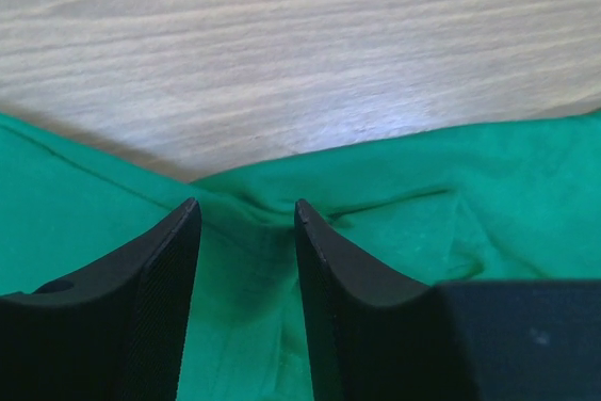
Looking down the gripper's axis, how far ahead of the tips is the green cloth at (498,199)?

3.0 cm

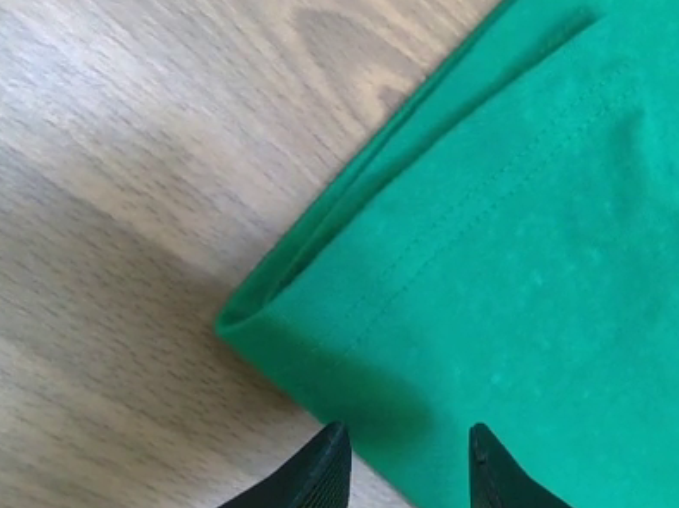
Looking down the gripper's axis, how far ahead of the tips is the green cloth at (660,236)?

6.9 cm

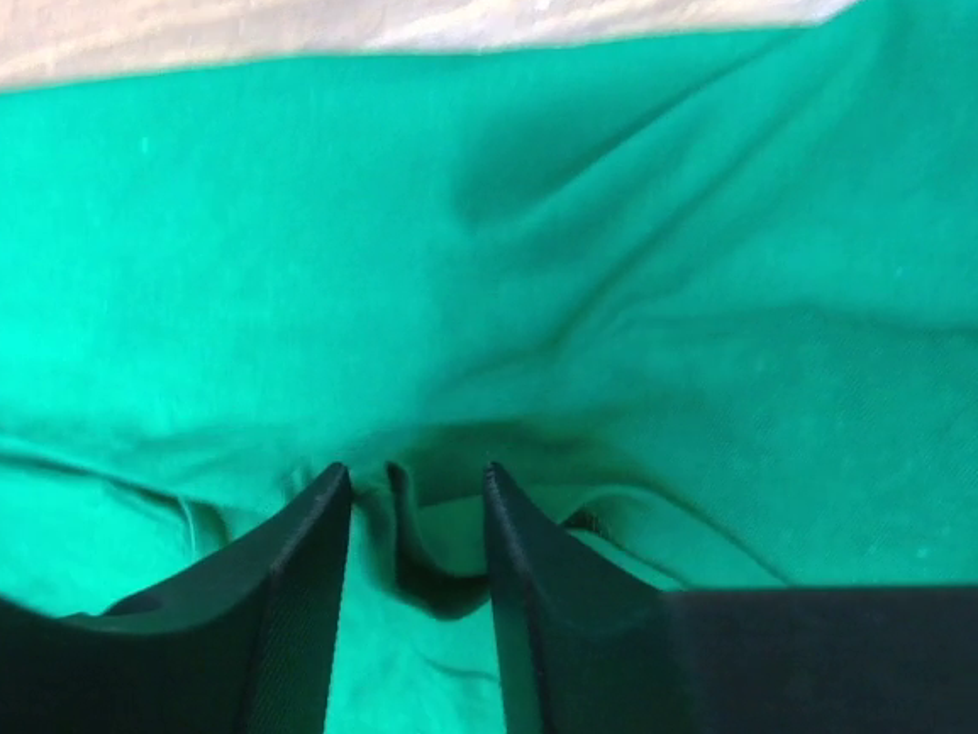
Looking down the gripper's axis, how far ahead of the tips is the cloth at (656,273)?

2.5 cm

